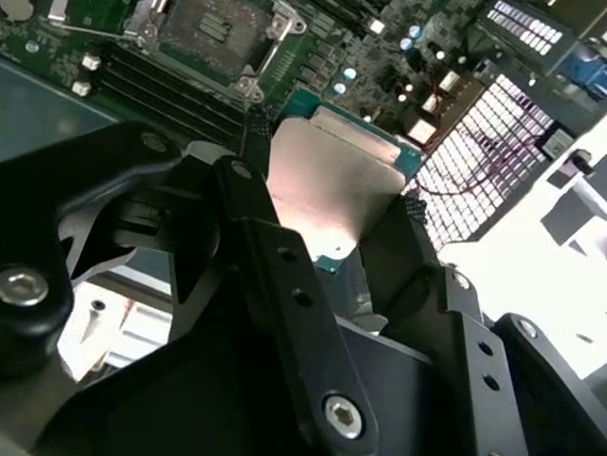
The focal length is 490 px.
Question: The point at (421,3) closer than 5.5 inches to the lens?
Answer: no

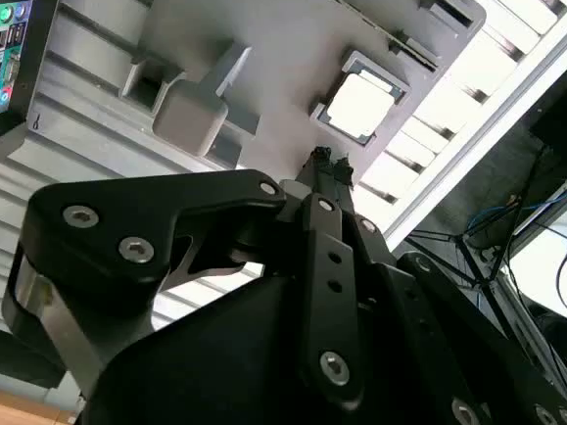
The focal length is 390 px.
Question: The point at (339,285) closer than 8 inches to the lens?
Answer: yes

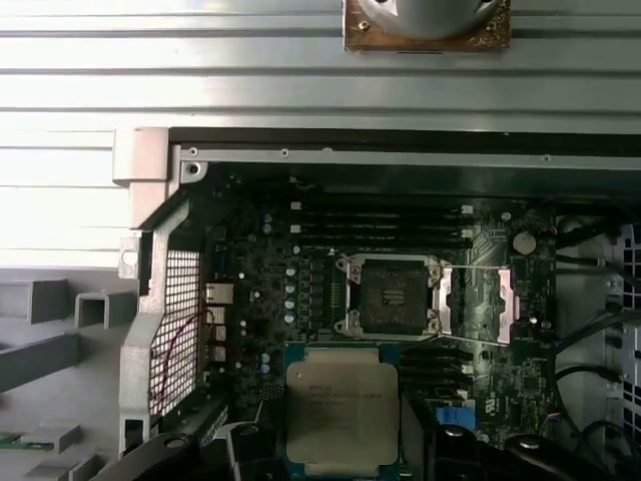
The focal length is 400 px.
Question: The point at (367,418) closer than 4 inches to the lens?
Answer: no

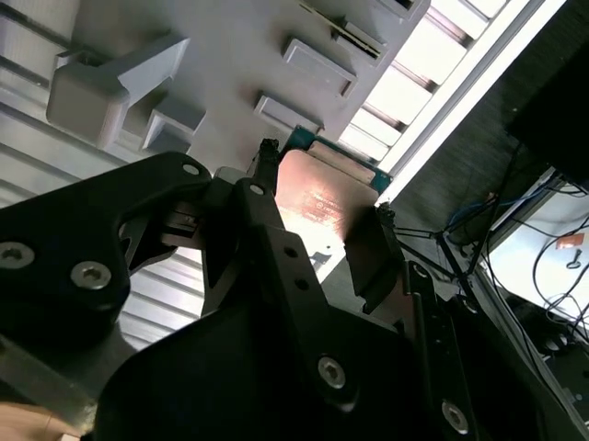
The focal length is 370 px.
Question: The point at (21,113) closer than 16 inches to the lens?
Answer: yes

